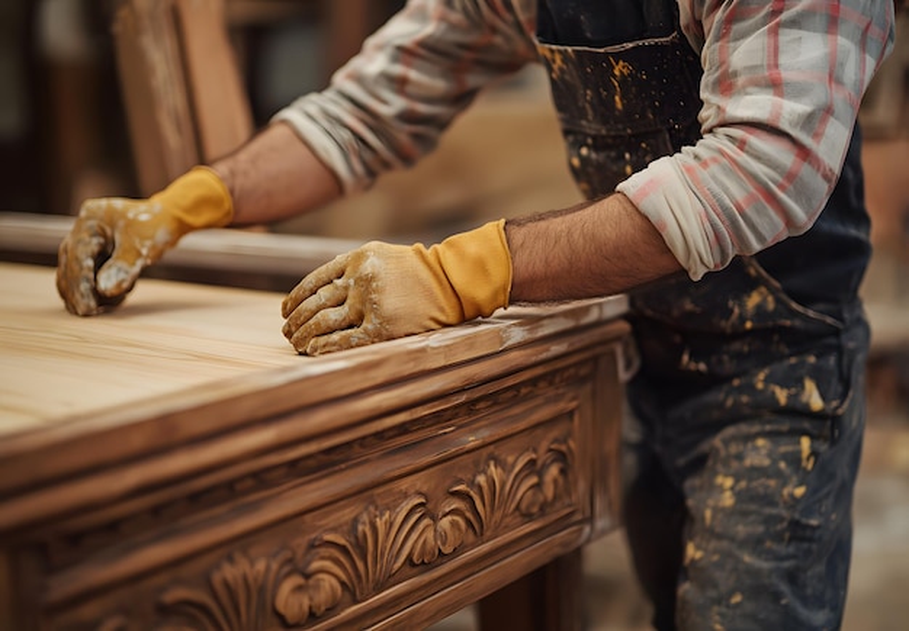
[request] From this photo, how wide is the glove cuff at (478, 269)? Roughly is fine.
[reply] About 8 cm
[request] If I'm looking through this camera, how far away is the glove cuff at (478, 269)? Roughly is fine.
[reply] About 150 cm
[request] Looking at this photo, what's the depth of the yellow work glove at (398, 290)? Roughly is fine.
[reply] About 147 cm
